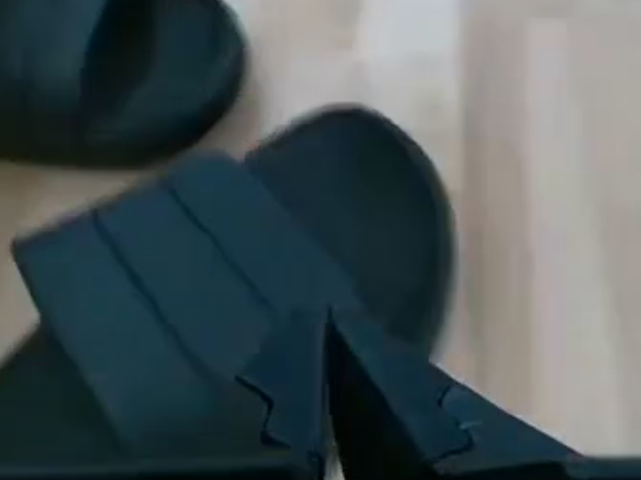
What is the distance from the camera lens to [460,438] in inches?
2.46

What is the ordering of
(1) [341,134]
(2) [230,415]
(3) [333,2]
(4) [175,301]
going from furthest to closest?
(3) [333,2], (1) [341,134], (4) [175,301], (2) [230,415]

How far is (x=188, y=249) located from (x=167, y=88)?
0.103 meters

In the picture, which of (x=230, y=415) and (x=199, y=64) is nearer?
(x=230, y=415)

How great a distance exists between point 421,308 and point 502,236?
53 millimetres

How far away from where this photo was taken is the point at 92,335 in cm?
18.1

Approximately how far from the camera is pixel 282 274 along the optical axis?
0.633ft

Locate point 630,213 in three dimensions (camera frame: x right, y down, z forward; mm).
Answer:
(113, -10, 238)

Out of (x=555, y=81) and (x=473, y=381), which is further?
(x=555, y=81)

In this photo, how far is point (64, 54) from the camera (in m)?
0.251

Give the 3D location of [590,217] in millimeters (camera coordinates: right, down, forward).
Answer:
(100, -9, 239)

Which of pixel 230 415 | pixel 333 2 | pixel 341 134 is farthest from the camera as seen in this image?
pixel 333 2

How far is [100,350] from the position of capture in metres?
0.179

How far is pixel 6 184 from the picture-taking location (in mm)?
285

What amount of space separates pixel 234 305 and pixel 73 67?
0.445 ft

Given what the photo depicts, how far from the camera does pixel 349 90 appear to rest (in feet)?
0.939

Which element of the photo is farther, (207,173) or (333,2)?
(333,2)

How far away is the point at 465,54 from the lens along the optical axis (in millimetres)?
289

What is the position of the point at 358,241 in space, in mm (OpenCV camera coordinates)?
(13, 1, 218)

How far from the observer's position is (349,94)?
28.6 centimetres

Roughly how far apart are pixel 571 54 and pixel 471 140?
0.213ft

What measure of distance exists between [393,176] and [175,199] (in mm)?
81

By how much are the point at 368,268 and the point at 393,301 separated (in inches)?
0.55
